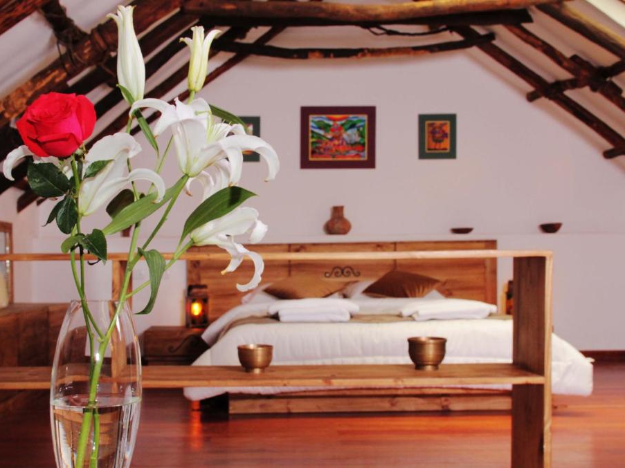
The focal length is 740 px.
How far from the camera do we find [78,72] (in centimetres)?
390

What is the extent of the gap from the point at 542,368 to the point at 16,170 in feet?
12.9

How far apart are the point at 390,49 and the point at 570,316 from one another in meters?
2.68

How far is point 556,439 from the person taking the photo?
3.56m

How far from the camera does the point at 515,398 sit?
7.14 ft

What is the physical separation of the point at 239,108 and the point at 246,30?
0.80m

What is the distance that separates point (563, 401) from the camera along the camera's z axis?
4.40 m

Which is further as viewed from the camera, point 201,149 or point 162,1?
point 162,1

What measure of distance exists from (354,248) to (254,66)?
180 centimetres

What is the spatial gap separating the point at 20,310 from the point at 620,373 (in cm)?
418

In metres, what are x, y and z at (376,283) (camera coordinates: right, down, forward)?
(0.49, 0.38, 5.66)

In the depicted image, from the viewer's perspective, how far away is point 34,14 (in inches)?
136

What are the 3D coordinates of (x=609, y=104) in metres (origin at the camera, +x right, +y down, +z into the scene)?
(2.29, -1.00, 5.71)

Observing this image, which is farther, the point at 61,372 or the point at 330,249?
the point at 330,249

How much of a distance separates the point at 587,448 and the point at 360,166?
3.47m

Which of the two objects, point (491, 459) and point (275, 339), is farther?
point (275, 339)

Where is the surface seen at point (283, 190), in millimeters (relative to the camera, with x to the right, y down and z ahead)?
(-250, -375, 6349)

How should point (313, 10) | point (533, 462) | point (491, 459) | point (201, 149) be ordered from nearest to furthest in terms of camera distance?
point (201, 149)
point (533, 462)
point (491, 459)
point (313, 10)

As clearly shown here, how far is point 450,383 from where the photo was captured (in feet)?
6.35

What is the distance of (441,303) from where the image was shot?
4228 millimetres

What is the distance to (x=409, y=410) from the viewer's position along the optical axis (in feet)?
13.5

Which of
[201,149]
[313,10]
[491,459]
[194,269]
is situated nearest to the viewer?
[201,149]

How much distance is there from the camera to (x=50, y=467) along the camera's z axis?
2994 millimetres
